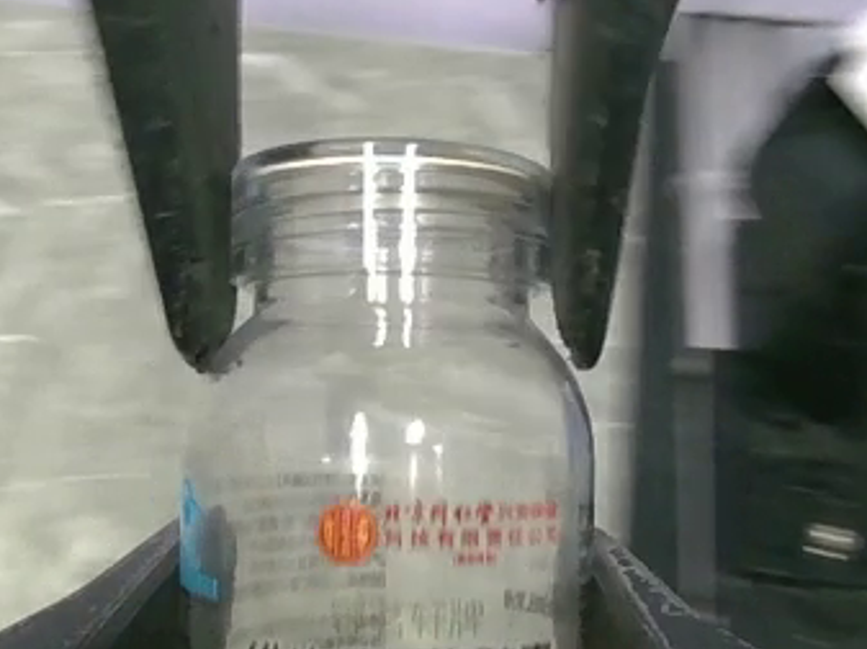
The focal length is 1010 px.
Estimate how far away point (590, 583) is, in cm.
12.1
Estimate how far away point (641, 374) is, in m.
0.466
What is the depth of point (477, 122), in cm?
56.4
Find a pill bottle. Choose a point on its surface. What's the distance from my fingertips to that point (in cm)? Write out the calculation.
Where the fingertips would meet: pixel (399, 549), depth ≈ 14.9 cm
Pill bottle: pixel (387, 488), depth ≈ 10.1 cm
Ahead = object depth − fingertip depth = 10.1 − 14.9 = -4.8 cm
Right of the fingertips ≈ 0.1 cm
Down from the fingertips ≈ -1.2 cm
Distance = √(ahead² + right² + down²) = √((-4.8)² + 0.1² + (-1.2)²) = 4.9 cm
